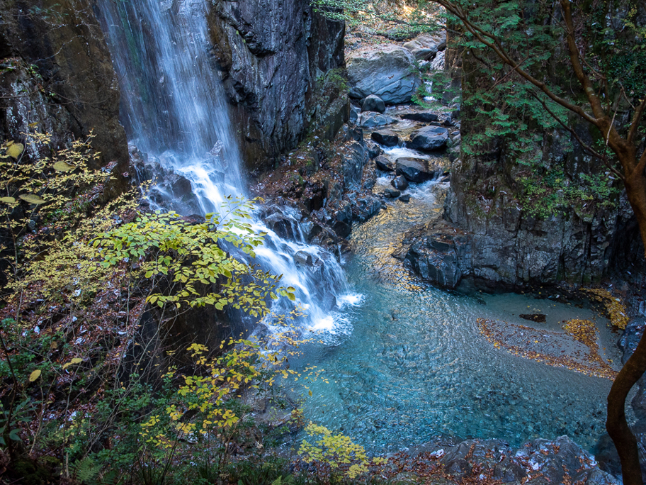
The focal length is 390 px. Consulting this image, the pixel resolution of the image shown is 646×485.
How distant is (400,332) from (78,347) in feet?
24.4

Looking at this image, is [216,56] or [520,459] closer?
[520,459]

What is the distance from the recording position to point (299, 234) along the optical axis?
540 inches

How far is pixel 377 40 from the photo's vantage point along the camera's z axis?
2806 cm

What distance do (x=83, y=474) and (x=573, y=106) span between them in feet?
18.0

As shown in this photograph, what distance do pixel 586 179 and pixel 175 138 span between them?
1293 cm

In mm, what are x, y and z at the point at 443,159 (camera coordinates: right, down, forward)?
(6104, -4199, 19406)

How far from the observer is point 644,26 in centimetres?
922

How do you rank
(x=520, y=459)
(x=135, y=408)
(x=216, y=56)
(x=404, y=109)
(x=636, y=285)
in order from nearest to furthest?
(x=135, y=408), (x=520, y=459), (x=636, y=285), (x=216, y=56), (x=404, y=109)

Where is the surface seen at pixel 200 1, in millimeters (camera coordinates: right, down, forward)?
(-3911, -7720, 12623)

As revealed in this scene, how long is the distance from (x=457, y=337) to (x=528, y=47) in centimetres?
788

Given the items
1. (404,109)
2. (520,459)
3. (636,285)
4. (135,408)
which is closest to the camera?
(135,408)

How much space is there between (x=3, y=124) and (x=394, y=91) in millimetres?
22790

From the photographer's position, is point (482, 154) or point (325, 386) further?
point (482, 154)

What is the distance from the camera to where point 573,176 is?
1077 cm

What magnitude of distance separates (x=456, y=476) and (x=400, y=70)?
2525 cm

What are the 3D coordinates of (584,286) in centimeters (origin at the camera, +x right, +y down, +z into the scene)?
(762, 129, 1104)

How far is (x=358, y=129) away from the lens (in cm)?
1960

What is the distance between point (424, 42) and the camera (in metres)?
28.2

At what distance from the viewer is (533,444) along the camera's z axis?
22.6 ft

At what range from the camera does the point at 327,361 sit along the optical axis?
31.6 ft

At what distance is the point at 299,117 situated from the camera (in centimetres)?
1604

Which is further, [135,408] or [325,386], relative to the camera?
[325,386]
